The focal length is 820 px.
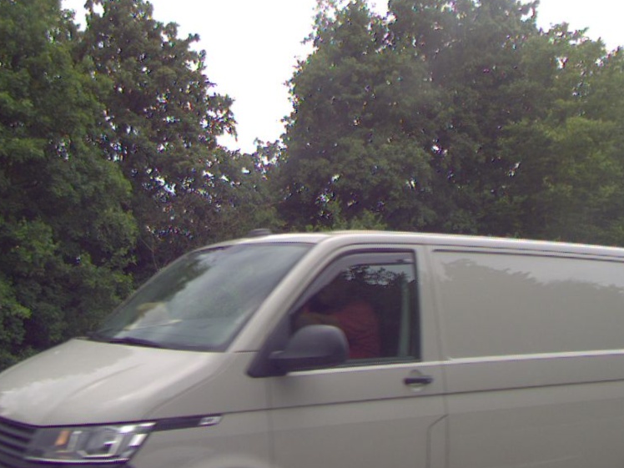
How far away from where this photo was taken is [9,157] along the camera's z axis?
18.2m

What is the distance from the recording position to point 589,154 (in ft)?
86.3

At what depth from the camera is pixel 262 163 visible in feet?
83.0

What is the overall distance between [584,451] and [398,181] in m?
20.8

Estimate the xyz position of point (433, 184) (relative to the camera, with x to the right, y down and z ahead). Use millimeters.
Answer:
(3828, -1476, 27469)

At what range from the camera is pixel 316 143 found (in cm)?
3121

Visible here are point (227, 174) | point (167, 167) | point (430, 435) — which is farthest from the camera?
point (227, 174)

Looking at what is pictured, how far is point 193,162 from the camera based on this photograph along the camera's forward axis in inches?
832

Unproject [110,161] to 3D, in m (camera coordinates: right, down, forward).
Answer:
(-4.92, -1.72, 19.81)

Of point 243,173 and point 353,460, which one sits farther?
point 243,173

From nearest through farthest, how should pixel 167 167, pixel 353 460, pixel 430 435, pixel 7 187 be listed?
pixel 353 460, pixel 430 435, pixel 7 187, pixel 167 167

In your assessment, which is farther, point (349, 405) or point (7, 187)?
point (7, 187)

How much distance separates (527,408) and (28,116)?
48.6ft

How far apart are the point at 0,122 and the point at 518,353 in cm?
1467

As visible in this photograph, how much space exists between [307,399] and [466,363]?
39.4 inches

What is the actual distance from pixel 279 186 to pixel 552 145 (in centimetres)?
883

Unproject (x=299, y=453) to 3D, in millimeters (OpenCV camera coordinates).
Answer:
(-66, 1064, 4104)

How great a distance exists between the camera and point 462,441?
14.8 feet

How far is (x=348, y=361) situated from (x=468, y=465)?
860 mm

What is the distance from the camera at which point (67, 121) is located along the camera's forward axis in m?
17.3

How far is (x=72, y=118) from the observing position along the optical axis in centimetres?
1734

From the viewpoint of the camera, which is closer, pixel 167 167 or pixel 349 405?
pixel 349 405

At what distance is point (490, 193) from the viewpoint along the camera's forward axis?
92.2 feet
